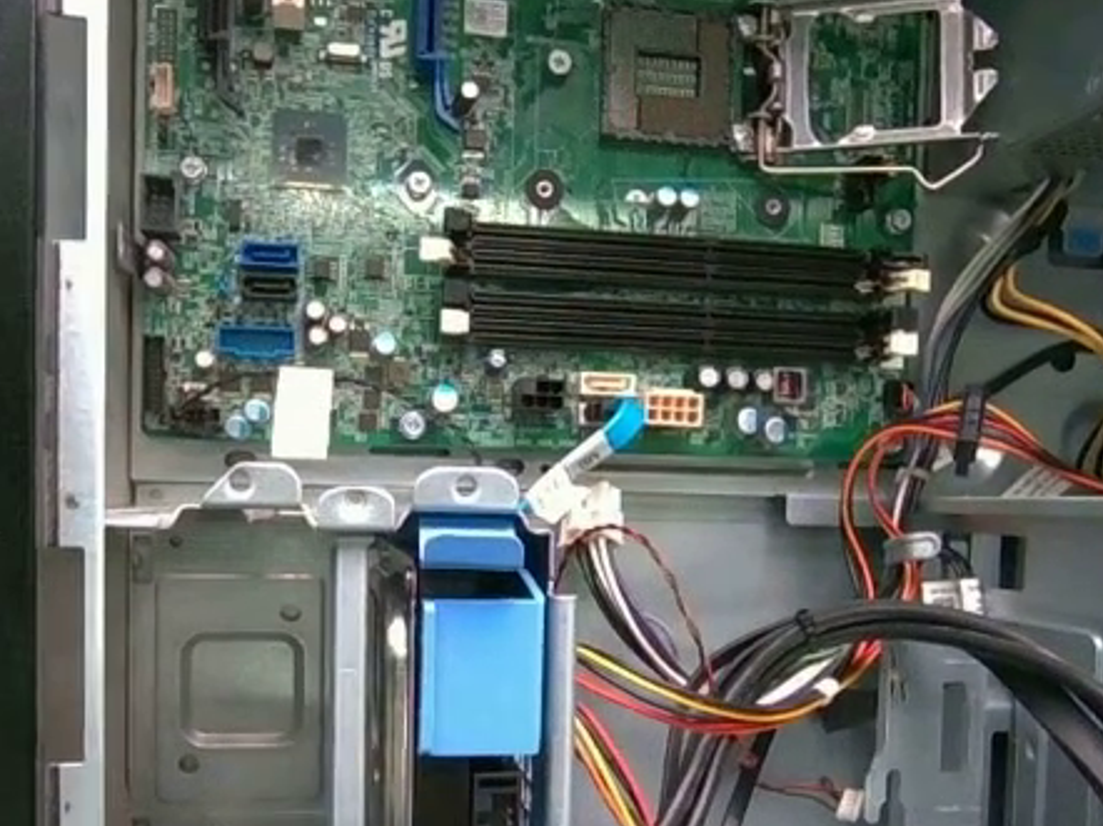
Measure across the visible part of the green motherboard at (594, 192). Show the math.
True size: about 24.5 cm
Edge pixels: (138, 184), (911, 198)
Size in pixels = sqrt((911 - 138)^2 + (198 - 184)^2) = 773 px
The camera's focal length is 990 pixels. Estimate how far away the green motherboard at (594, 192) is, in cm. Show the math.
Depth = focal length * true size / size in pixels = 990 * 24.5 / 773 = 31.4 cm
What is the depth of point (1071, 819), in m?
0.306
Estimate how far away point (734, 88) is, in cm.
31.3
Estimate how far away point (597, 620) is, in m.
0.322
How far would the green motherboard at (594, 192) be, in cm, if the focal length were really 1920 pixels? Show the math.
Depth = focal length * true size / size in pixels = 1920 * 24.5 / 773 = 60.9 cm
